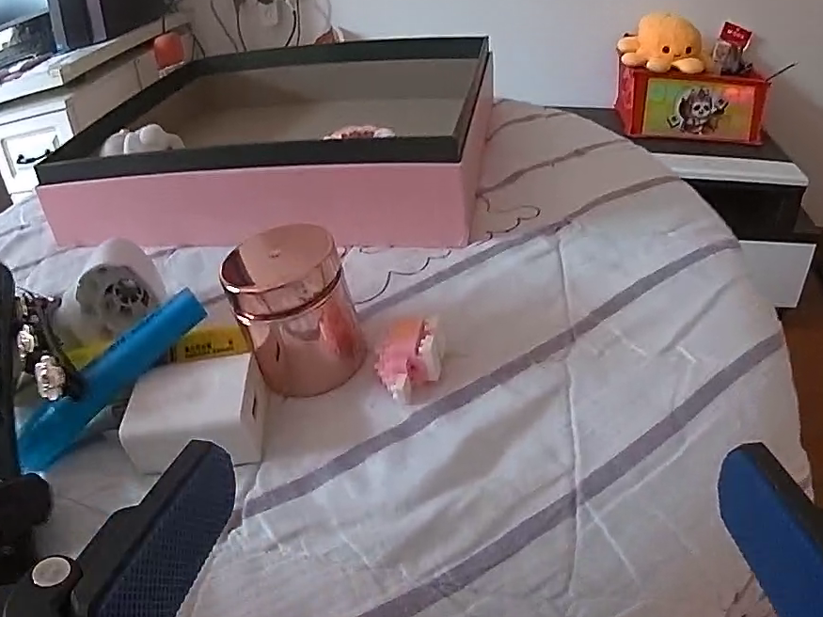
* **the small pink brick toy at pixel (409, 360) depth estimate:** 0.21 m.
